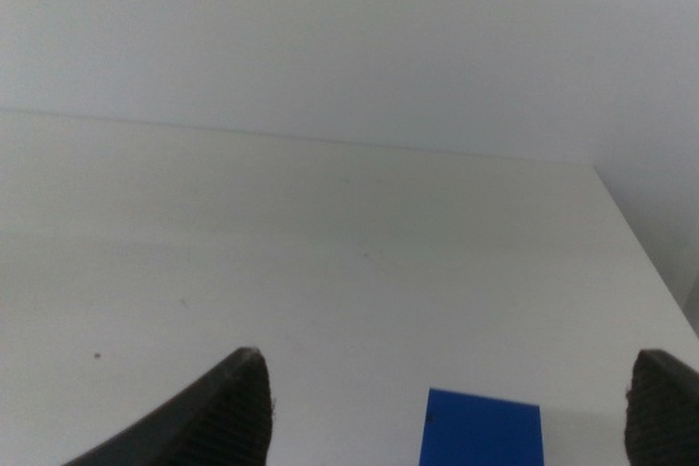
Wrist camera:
in-plane offset from the gripper's centerline to the blue cube:
right by 19 mm, down by 98 mm
the blue cube approach-axis distance ahead of gripper:
109 mm
